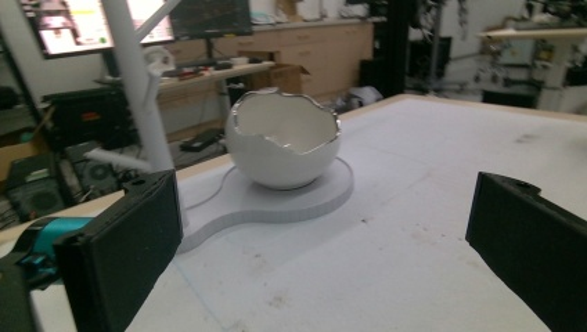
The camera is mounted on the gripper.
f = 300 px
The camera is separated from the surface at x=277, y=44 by 2770 millimeters.
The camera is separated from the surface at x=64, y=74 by 2404 millimeters.
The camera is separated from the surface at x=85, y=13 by 1339 millimeters.
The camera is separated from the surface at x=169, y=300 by 234 millimeters.
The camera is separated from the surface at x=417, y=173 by 394 millimeters.
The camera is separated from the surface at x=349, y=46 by 3294 millimeters.
